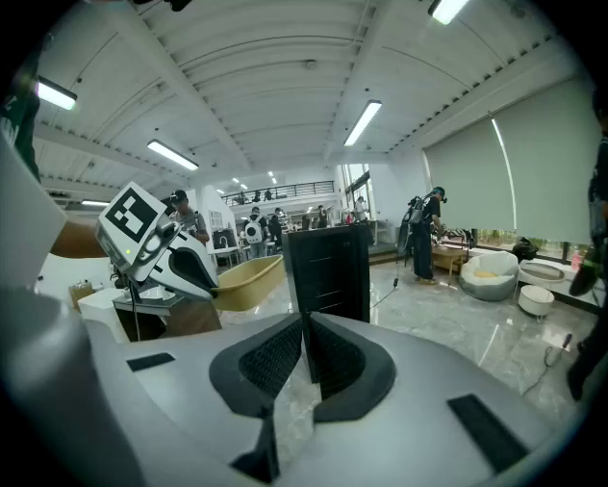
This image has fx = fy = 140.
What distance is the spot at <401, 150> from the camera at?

Its depth is about 2.96 m.

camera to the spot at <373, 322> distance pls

1.38 m or so.

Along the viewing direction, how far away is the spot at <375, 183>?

Maybe 4.28 m.

